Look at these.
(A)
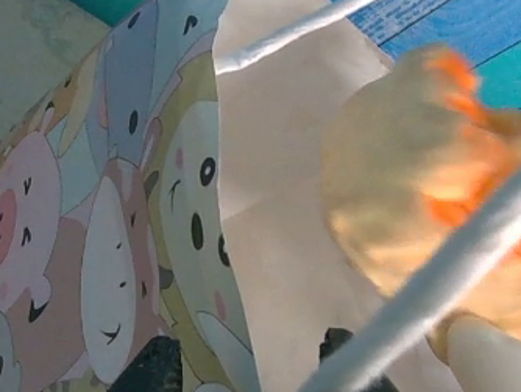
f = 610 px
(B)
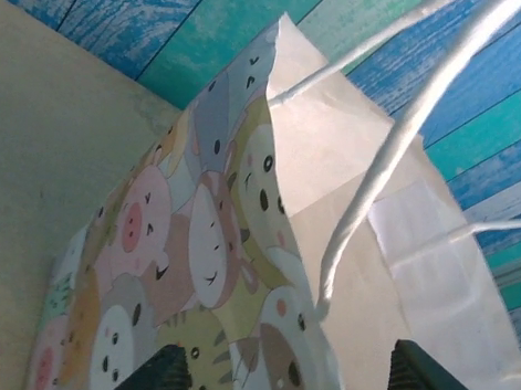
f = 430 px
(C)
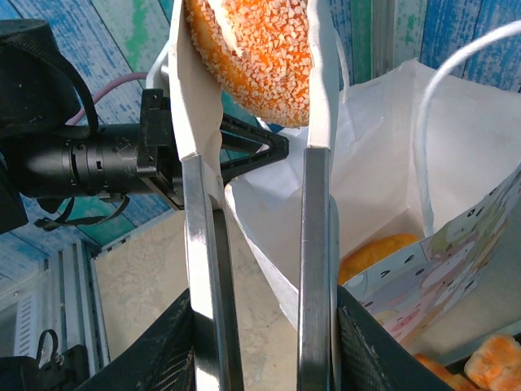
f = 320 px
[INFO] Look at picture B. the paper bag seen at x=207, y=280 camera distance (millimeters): 164
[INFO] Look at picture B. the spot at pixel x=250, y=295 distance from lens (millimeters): 139
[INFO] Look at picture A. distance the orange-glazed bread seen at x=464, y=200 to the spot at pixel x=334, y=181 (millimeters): 29
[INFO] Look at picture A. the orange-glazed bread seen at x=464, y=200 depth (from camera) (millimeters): 128
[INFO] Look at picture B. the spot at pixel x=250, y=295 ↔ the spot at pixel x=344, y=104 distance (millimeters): 129
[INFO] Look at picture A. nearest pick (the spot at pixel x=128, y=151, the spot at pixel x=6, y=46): spot at pixel x=128, y=151
